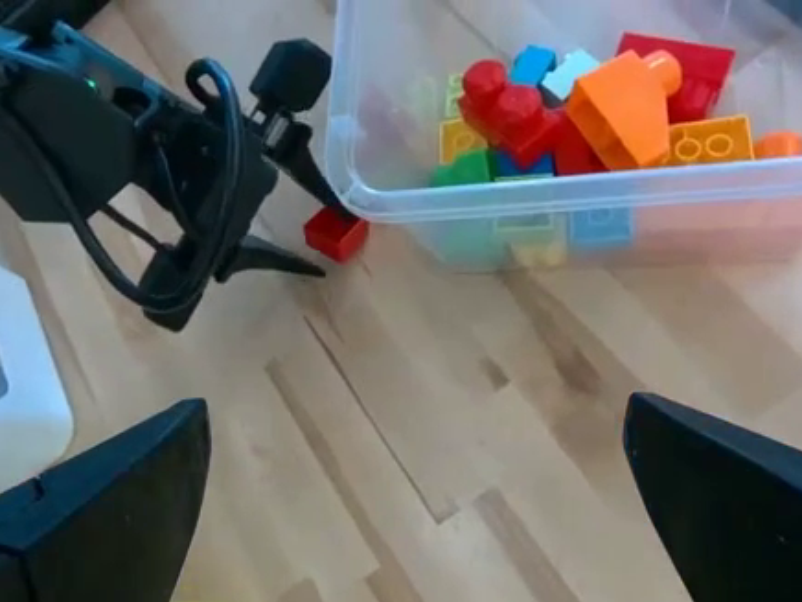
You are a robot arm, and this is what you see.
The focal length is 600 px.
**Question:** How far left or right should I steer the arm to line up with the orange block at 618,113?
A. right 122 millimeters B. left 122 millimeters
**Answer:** A.

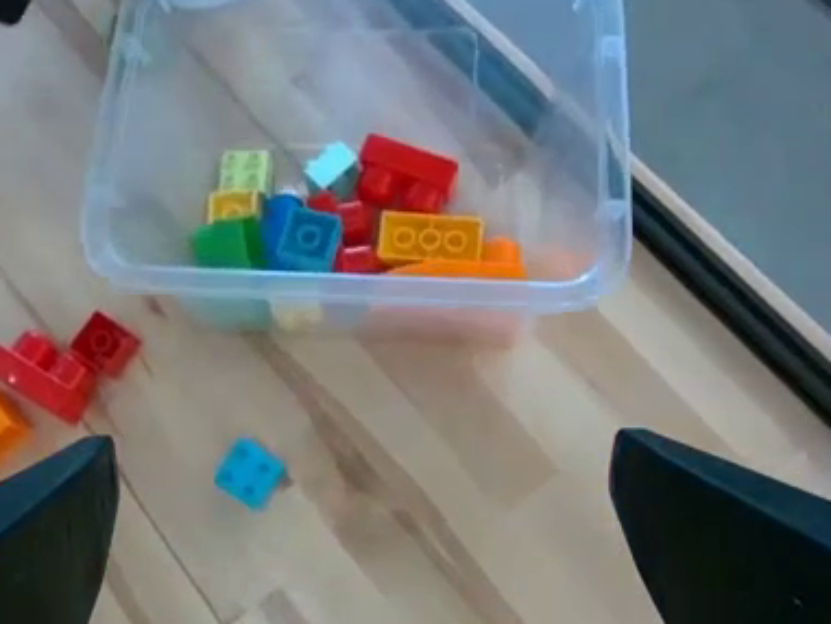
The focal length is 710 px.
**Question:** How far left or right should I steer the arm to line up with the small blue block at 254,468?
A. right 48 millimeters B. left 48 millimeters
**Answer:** B.

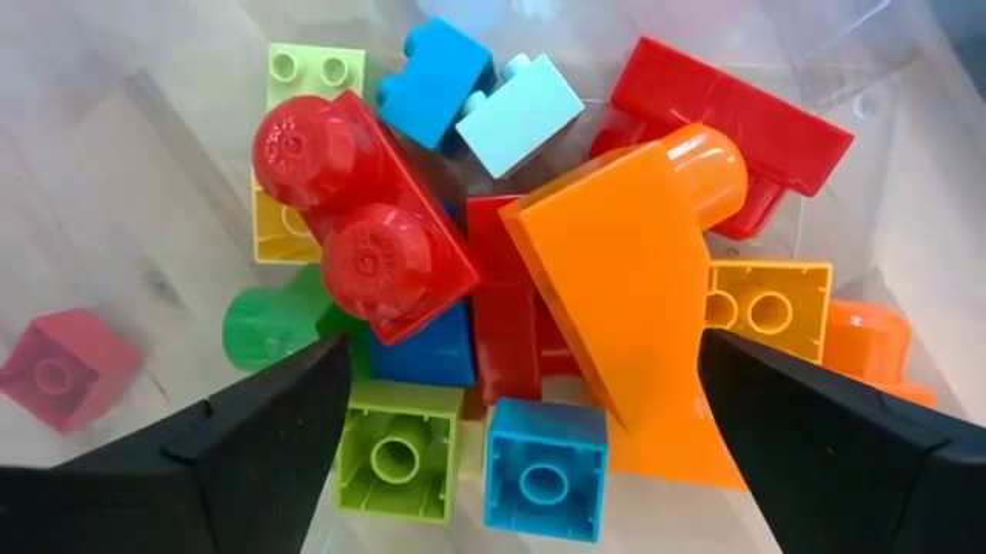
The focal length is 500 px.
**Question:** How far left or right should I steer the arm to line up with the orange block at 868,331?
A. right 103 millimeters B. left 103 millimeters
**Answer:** A.

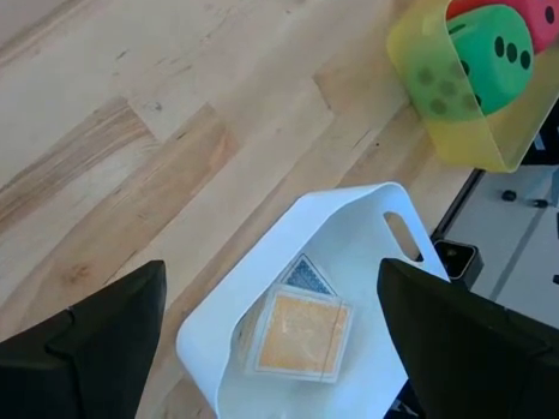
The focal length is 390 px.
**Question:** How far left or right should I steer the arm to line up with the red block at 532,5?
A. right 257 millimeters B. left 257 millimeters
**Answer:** A.

